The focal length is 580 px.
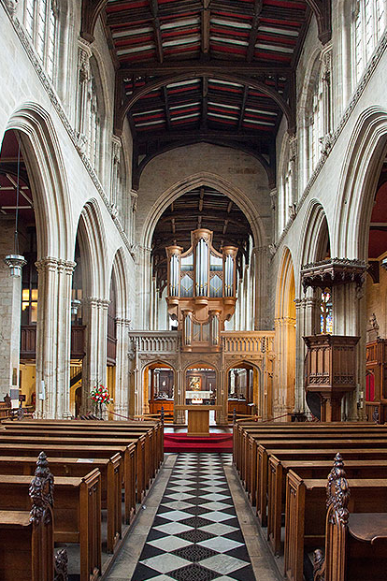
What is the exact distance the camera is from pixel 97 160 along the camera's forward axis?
16230 mm

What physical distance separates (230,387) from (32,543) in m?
36.1

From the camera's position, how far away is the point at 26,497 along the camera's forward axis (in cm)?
378

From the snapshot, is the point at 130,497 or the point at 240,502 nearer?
the point at 130,497

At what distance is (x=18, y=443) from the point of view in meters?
5.71

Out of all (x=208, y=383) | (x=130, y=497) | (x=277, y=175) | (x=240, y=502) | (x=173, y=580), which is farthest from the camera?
(x=208, y=383)

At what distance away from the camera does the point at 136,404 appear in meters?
21.3

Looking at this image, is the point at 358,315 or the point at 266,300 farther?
the point at 266,300

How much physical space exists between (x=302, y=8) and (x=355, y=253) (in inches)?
285

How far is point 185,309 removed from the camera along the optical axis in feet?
74.2

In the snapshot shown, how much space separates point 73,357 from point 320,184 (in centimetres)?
807

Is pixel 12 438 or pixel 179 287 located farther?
pixel 179 287

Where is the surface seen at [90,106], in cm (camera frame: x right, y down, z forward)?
(-269, -480, 1522)

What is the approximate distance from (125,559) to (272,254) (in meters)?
18.6

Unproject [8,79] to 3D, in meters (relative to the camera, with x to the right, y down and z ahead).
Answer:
(-2.61, -2.98, 8.25)

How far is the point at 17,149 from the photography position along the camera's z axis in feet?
44.7

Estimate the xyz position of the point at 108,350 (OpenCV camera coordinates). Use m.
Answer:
(-2.77, 1.96, 19.12)

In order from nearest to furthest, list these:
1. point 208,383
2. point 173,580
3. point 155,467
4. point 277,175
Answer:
point 173,580, point 155,467, point 277,175, point 208,383

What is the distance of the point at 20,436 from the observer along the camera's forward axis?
6.48 m

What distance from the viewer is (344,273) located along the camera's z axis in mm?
10948

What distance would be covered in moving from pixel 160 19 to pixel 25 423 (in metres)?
11.6

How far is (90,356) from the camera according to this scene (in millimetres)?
16181

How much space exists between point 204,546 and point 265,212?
19.0m
